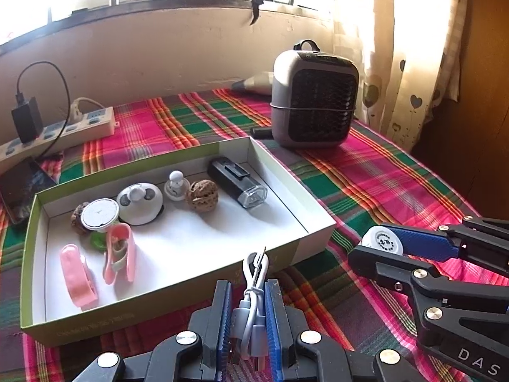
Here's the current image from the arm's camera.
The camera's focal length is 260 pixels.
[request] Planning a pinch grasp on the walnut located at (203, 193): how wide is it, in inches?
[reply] About 1.1 inches
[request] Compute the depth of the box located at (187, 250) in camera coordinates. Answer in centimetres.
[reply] About 20.6 centimetres
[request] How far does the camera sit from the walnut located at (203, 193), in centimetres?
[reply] About 22.0 centimetres
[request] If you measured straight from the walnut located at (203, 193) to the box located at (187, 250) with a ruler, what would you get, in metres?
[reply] About 0.051 metres
